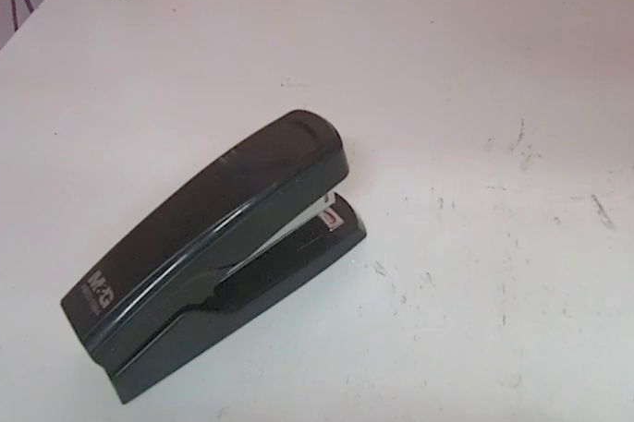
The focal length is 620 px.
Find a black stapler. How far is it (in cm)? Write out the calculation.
Pixel: (248, 232)
Endpoints: (83, 344), (346, 161)
Size in pixels = √((346 - 83)² + (344 - 161)²) = 320 px
Real size ≈ 9.7 cm
Depth = focal length · real size / size in pixels = 620 · 9.7 / 320 = 18.8 cm
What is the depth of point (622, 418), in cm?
18.3
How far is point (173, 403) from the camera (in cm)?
20.0
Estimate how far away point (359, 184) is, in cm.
25.4
